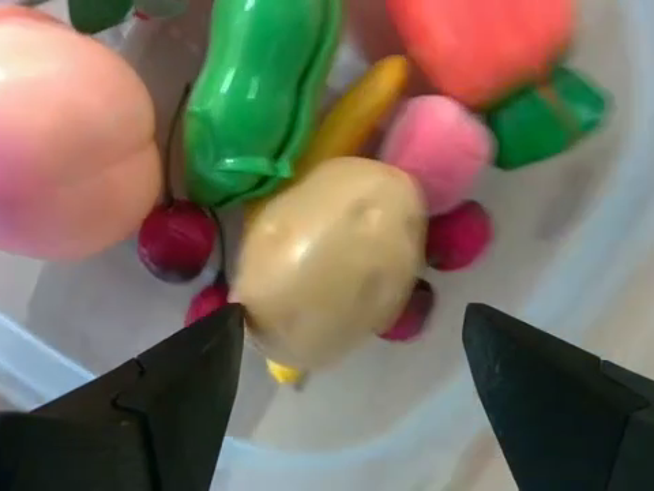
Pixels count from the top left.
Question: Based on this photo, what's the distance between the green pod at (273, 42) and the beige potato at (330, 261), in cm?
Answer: approximately 5.0 cm

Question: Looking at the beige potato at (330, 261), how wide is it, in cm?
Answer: approximately 5.1 cm

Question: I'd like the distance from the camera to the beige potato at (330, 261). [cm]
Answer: approximately 10.1 cm

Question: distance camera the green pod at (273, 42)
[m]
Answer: approximately 0.098 m

